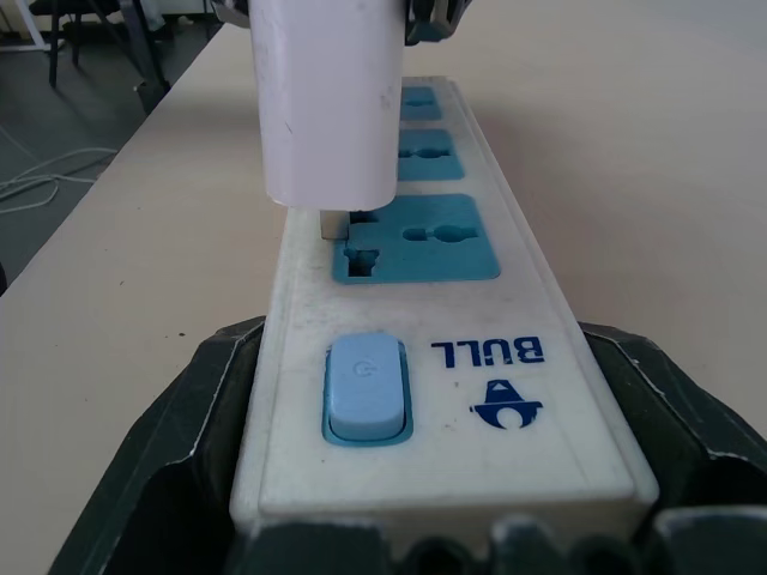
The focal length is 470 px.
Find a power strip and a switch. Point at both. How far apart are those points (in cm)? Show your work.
Power strip: pixel (520, 431), depth ≈ 6.6 cm
Switch: pixel (363, 382), depth ≈ 6.9 cm
Difference across the image ≈ 2.3 cm
Depth difference = 6.9 − 6.6 = 0.3 cm
Distance = √(difference across the image² + depth difference²) = √(2.3² + 0.3²) = 2.3 cm
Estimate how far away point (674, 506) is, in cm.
6.1
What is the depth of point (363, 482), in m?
0.06
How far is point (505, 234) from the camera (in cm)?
10.1
